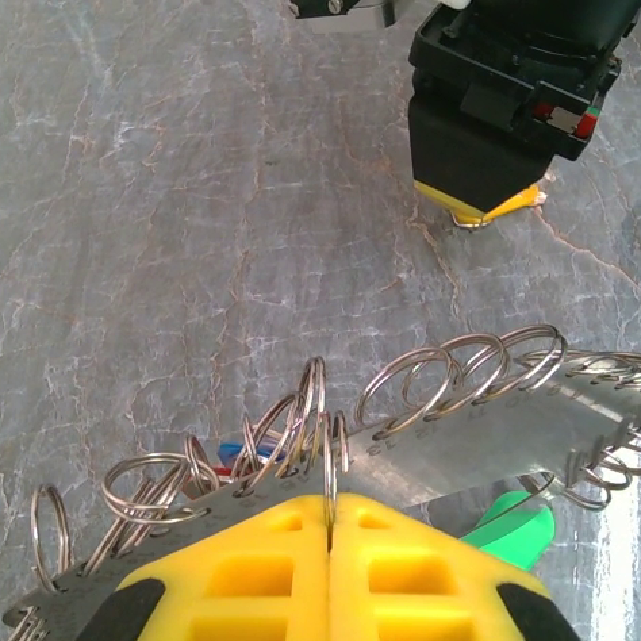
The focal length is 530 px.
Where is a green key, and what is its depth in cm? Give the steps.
Position in the image: (511, 522)
Opposite edges: (488, 510), (543, 553)
Size in pixels = sqrt((543 - 488)^2 + (553 - 510)^2) = 70 px
True size: about 2.3 cm
Depth = focal length * true size / size in pixels = 530 * 2.3 / 70 = 17.4 cm
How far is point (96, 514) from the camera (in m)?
0.214
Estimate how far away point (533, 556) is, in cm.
17.8
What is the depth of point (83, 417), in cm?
23.6
